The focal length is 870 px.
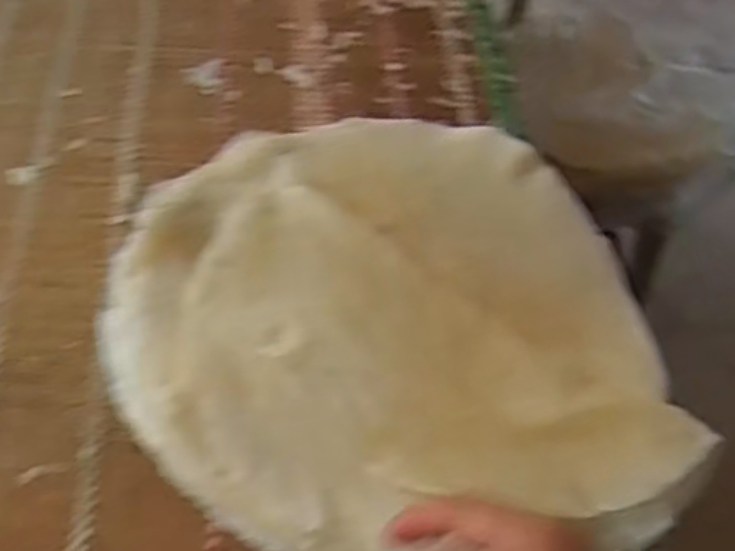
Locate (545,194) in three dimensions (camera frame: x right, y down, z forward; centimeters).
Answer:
(14.2, -6.5, 72.1)

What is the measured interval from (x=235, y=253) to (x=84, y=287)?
126mm

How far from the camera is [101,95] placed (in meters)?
0.824

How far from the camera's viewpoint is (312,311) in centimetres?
59.7

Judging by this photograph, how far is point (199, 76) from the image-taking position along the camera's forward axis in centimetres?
84.9

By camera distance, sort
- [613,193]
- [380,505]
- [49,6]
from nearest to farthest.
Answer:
[380,505]
[49,6]
[613,193]

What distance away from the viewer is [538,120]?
141.7 cm

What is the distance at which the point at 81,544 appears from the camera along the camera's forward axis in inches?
20.23

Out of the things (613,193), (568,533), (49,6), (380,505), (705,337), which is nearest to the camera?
(568,533)

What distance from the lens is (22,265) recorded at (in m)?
0.660

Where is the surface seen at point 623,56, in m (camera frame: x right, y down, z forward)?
(0.424, -0.365, 1.510)

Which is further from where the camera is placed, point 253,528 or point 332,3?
point 332,3

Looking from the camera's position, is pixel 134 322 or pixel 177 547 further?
pixel 134 322

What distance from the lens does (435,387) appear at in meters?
0.571

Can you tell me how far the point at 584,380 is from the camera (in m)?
0.594

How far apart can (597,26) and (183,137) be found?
1.017m

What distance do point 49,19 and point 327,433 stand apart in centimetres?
60.1

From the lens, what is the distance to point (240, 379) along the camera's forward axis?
0.569m

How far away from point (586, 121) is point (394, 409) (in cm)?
96.0

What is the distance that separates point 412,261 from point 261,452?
0.188 m

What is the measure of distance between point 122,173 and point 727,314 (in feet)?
5.097

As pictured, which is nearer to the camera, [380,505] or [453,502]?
[453,502]

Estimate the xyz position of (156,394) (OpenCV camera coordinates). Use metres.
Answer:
(-0.138, 0.078, 0.560)
